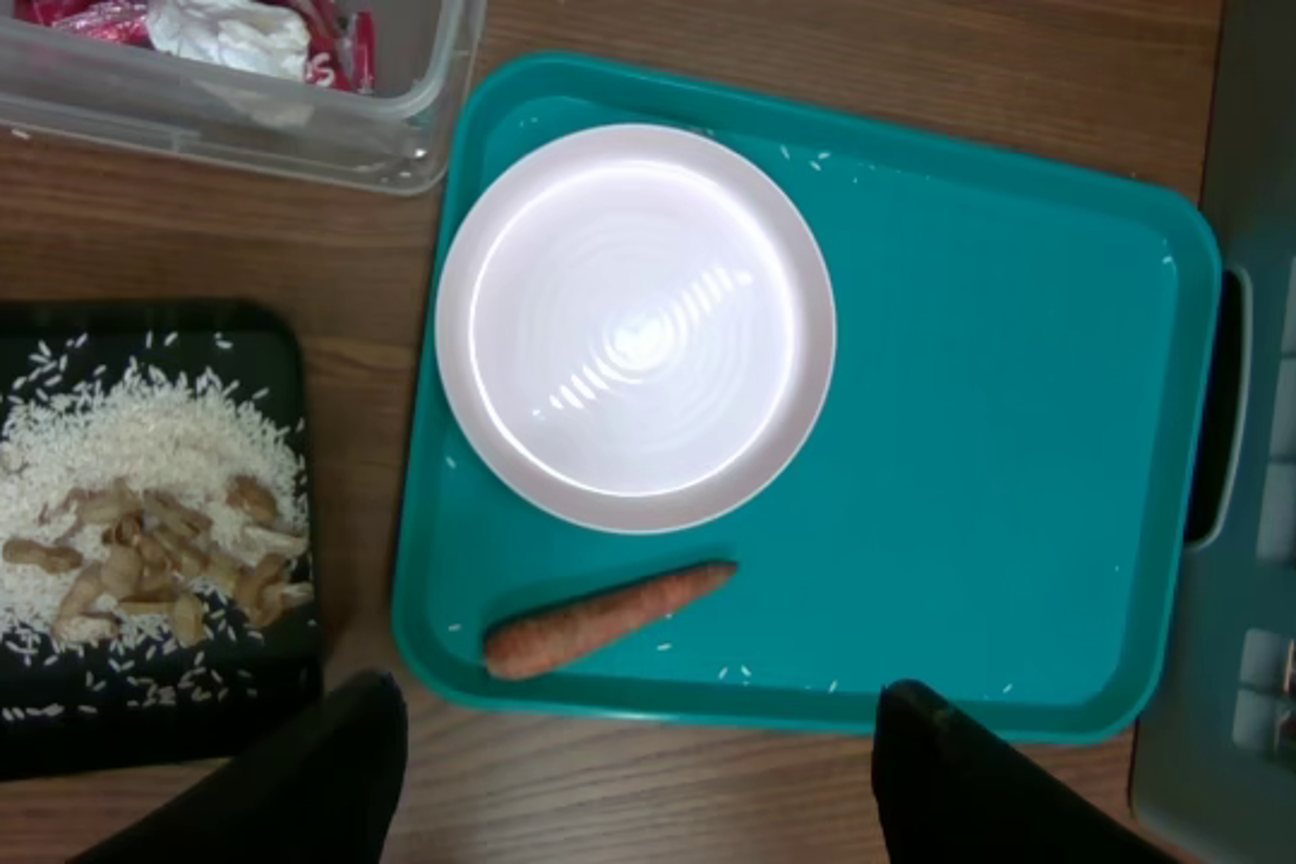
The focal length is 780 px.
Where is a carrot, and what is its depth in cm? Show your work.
Position in the image: (548, 639)
Opposite edges: (485, 661), (724, 581)
Span in the image = √((724 − 485)² + (661 − 581)²) = 252 px
True span ≈ 11.9 cm
Distance = focal length × true span ÷ span in the image = 780 × 11.9 ÷ 252 = 36.8 cm
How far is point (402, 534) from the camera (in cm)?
34.9
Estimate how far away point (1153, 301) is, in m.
0.433
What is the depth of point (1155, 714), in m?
0.439
